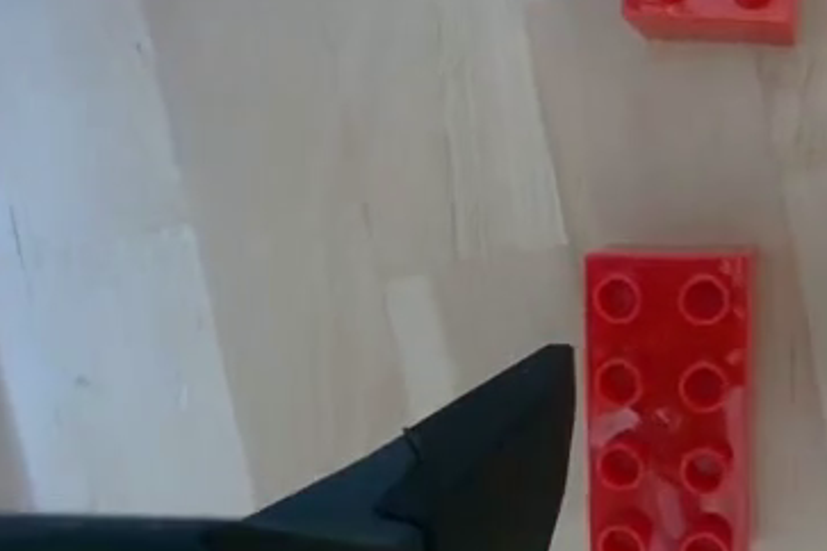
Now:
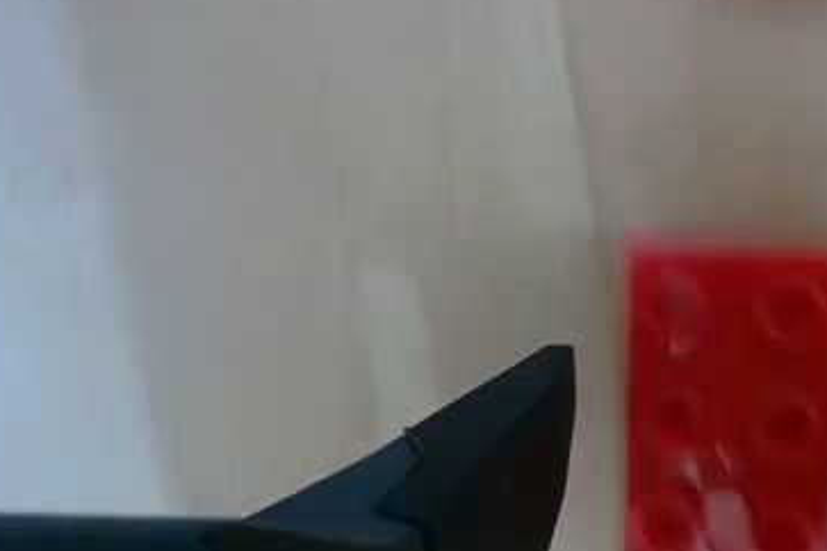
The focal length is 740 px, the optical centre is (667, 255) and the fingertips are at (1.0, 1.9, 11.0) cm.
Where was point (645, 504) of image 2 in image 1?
[602, 452]
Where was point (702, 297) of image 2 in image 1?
[641, 292]
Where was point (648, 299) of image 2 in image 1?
[598, 295]
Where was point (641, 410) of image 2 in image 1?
[596, 382]
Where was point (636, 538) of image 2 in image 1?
[597, 478]
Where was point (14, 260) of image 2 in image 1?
[121, 283]
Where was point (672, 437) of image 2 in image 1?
[620, 402]
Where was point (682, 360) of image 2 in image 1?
[625, 345]
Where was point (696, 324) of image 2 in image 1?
[634, 317]
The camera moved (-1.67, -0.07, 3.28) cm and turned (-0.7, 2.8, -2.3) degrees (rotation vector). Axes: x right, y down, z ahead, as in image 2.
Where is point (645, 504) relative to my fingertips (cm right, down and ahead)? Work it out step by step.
Same point in image 1: (602, 452)
Lens distortion: small
With the camera's turn undone = (602, 452) rotated by (0.7, -2.8, 2.3) degrees = (558, 440)
Parallax in x = 558 - 645 = -87 px
Pixels from centre = 558 - 667 = -109 px
Depth = (focal length * move right - pixels from centre * move ahead) / parallax = (740 * (-1.67) - (-109) * 3.28) / (-87) = (-1235.8 - (-357.52)) / (-87) = -878.28 / (-87) = 10.1 cm
Right of the camera = (x - centre x) * depth / focal length = (645 - 667) * 10.1 / 740 = -0.3 cm
Down from the camera = (y - centre y) * depth / focal length = (504 - 255) * 10.1 / 740 = 3.4 cm
From the fingertips = (right, down, depth) - fingertips = (-0.3, 3.4, 10.1) - (1.0, 1.9, 11.0) = (-1.3, 1.5, -0.9) cm
Is that point where the fingertips would close? maybe
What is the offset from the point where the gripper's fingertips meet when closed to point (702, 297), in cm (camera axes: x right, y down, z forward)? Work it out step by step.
Same point in image 1: (641, 292)
Lens distortion: small
With the camera's turn undone = (641, 292) rotated by (0.7, -2.8, 2.3) degrees = (603, 281)
Parallax in x = 603 - 702 = -99 px
Pixels from centre = 603 - 667 = -64 px
Depth = (focal length * move right - pixels from centre * move ahead) / parallax = (740 * (-1.67) - (-64) * 3.28) / (-99) = (-1235.8 - (-209.92)) / (-99) = -1025.88 / (-99) = 10.4 cm
Right of the camera = (x - centre x) * depth / focal length = (702 - 667) * 10.4 / 740 = 0.5 cm
Down from the camera = (y - centre y) * depth / focal length = (297 - 255) * 10.4 / 740 = 0.6 cm
From the fingertips = (right, down, depth) - fingertips = (0.5, 0.6, 10.4) - (1.0, 1.9, 11.0) = (-0.5, -1.3, -0.6) cm
Is that point where the fingertips would close? maybe
